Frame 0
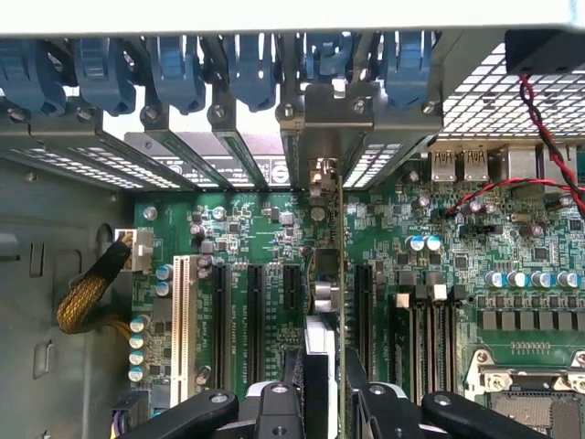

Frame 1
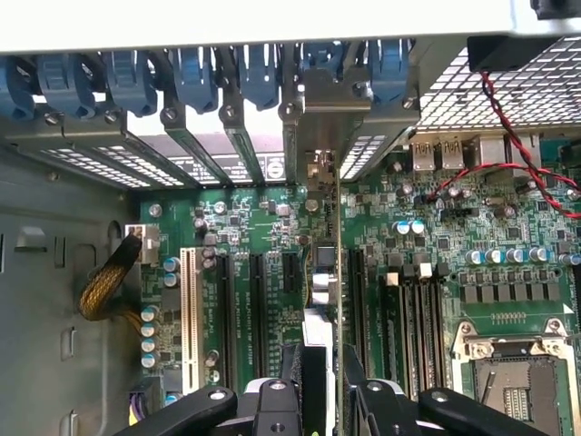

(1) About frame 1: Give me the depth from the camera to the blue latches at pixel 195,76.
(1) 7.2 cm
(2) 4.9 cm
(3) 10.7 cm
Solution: 3
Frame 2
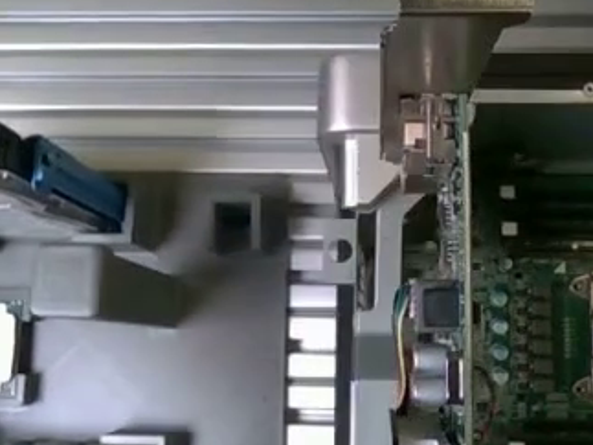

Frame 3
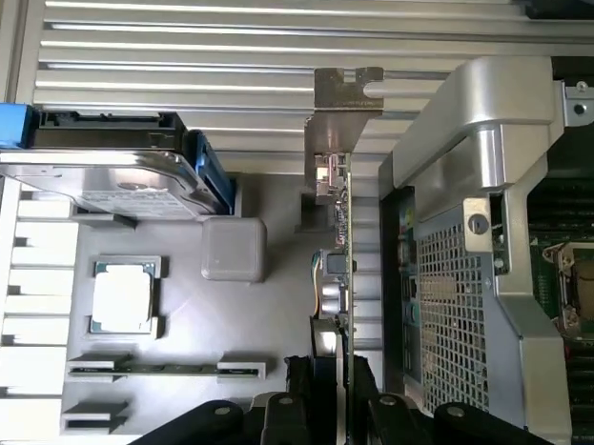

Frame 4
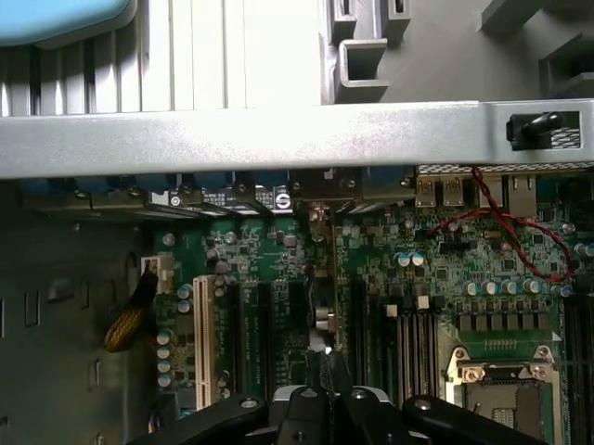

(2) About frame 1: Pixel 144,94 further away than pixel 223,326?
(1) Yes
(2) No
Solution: 2
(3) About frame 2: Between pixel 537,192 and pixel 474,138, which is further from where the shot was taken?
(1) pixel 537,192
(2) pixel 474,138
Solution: 1
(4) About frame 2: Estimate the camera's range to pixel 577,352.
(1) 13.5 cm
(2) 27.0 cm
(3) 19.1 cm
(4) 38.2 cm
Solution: 4
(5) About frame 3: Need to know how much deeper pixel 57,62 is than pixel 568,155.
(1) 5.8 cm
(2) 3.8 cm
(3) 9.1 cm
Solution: 3
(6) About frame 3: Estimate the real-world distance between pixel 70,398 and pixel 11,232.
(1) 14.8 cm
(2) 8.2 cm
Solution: 1
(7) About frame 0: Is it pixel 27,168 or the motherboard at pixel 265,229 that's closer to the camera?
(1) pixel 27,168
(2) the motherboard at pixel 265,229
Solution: 1
